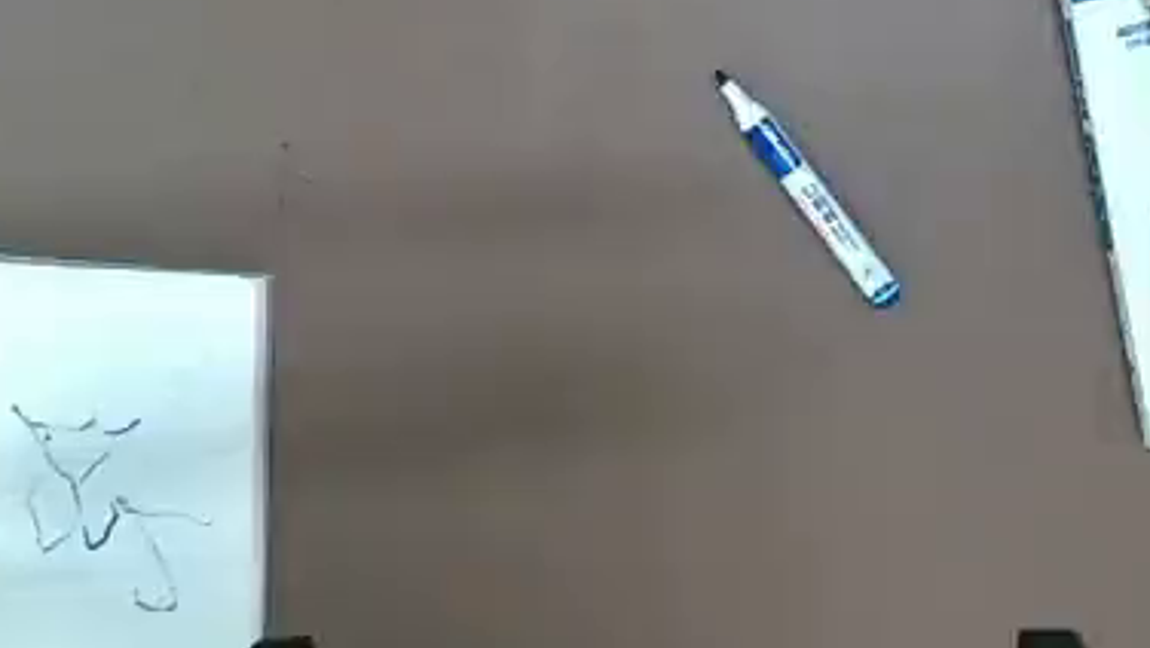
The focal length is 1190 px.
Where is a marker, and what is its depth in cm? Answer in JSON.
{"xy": [772, 142], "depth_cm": 54.9}
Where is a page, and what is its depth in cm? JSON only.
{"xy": [105, 389], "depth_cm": 55.5}
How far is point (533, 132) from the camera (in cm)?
55.5
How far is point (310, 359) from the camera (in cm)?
56.8
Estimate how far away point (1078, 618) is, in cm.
59.7
